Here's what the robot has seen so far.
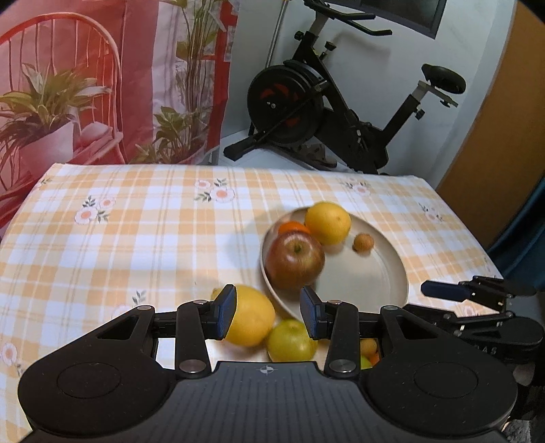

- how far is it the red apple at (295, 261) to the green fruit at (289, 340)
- roughly 79 millimeters
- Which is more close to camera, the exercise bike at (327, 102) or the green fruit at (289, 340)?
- The green fruit.
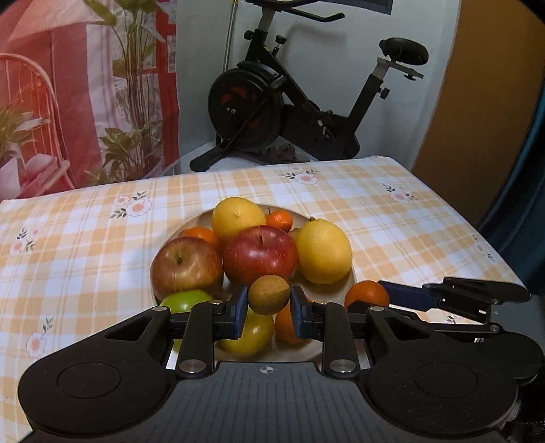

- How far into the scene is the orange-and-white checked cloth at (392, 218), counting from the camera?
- Roughly 361 millimeters from the viewpoint.
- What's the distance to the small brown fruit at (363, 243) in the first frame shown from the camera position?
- It's 334 millimeters away.
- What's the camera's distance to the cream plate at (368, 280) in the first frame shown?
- Estimated at 315 millimeters.
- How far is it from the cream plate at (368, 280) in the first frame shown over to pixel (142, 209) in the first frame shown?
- I get 329 millimeters.
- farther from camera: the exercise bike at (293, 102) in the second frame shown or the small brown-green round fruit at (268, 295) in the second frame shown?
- That would be the exercise bike.
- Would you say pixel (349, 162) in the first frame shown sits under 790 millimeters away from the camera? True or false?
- false
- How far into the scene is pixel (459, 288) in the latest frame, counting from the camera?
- Estimated at 161 millimeters.
